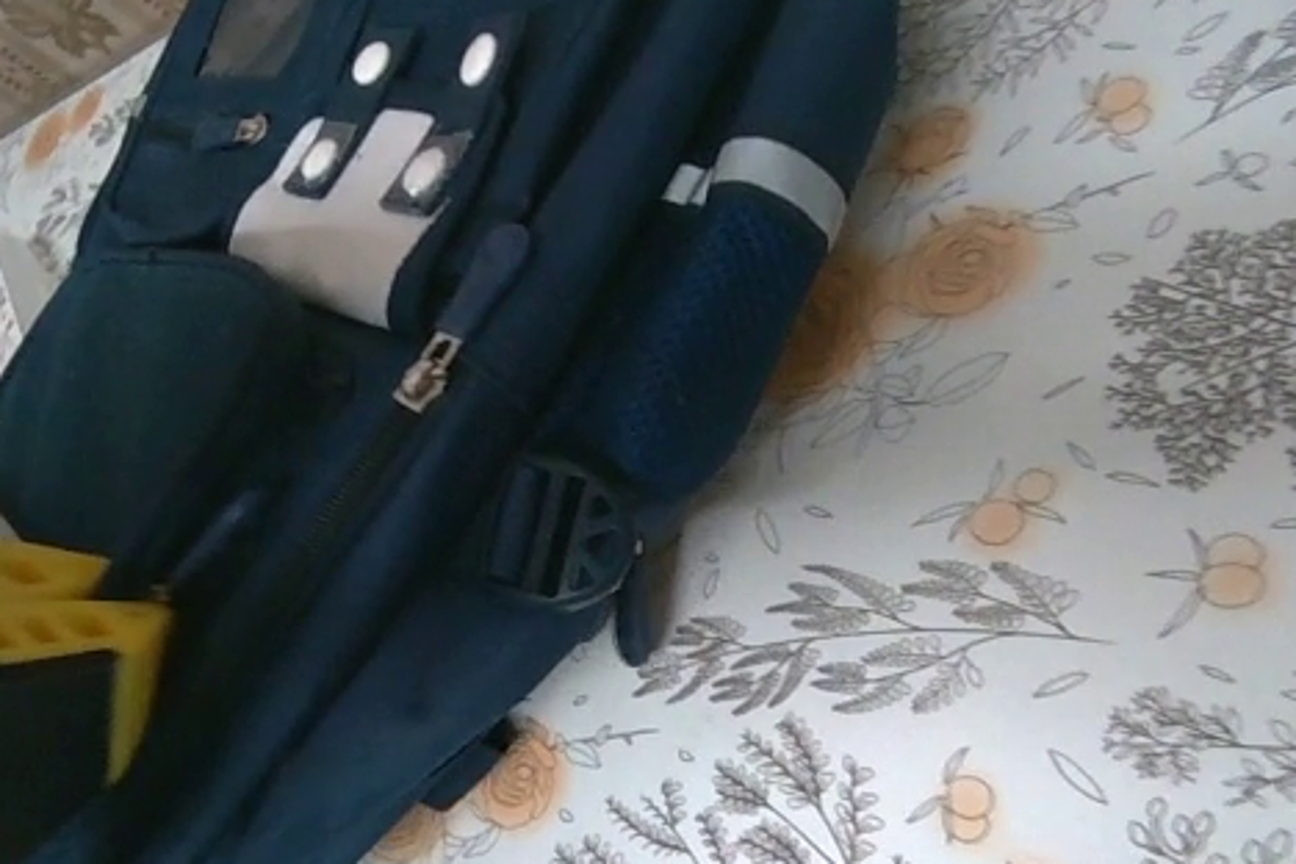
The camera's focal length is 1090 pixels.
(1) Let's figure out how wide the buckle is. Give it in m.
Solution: roughly 0.034 metres
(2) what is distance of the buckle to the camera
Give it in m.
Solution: About 0.240 metres.
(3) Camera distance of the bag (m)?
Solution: Roughly 0.244 metres.
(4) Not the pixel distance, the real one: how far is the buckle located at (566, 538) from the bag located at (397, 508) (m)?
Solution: approx 0.039 metres
